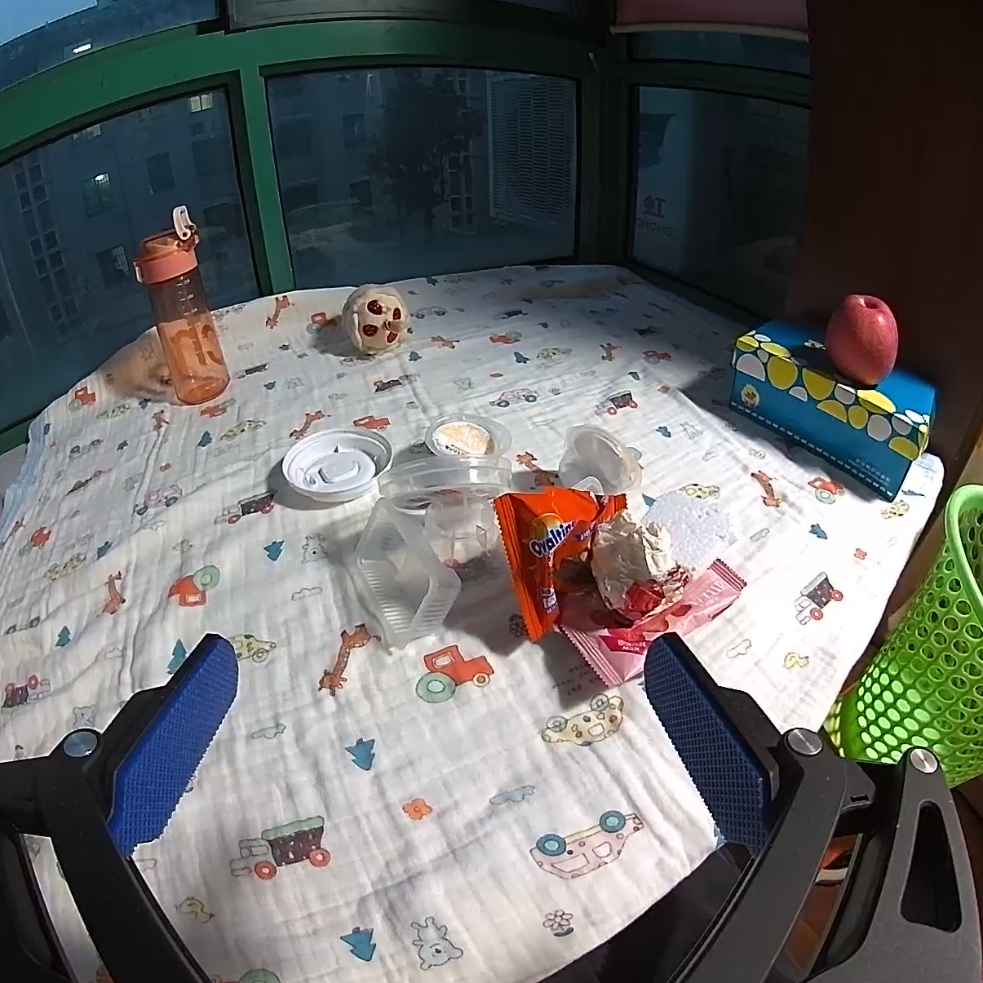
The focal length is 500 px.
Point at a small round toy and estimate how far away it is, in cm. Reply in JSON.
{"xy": [376, 316], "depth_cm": 57.5}
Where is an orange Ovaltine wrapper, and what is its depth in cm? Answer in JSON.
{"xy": [548, 529], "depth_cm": 25.6}
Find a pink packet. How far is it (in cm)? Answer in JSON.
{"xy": [616, 650], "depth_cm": 25.4}
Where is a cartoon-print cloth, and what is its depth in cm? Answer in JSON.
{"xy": [394, 824], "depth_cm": 21.2}
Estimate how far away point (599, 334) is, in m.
0.633
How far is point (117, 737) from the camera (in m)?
0.067
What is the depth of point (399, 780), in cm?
23.1
